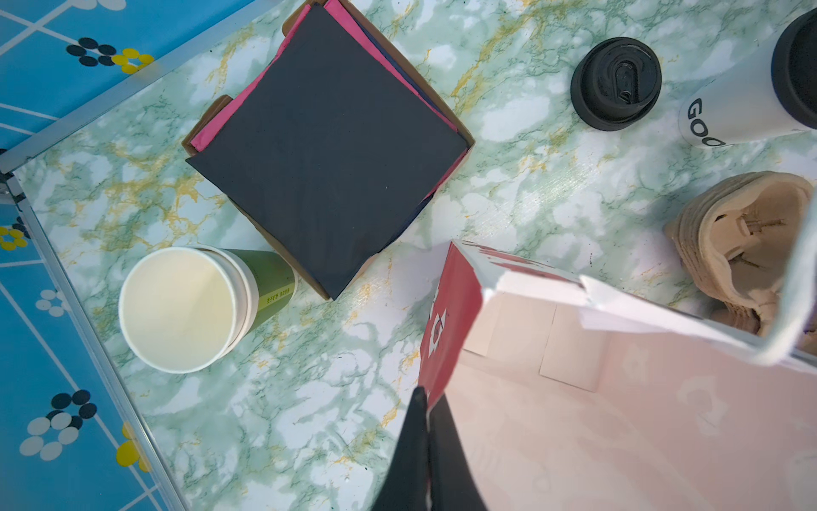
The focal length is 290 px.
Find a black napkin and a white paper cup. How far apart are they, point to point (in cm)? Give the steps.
Black napkin: at (327, 154), depth ≈ 28.6 cm
White paper cup: at (729, 117), depth ≈ 27.0 cm
Difference in the image plane ≈ 38.7 cm
Depth difference = 28.6 - 27.0 = 1.6 cm
Total distance = √(difference in the image plane² + depth difference²) = √(38.7² + 1.6²) = 38.7 cm
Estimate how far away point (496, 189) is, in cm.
33.2
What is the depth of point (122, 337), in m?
0.342
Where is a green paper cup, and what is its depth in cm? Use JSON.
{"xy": [265, 283], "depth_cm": 26.0}
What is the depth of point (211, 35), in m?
0.337
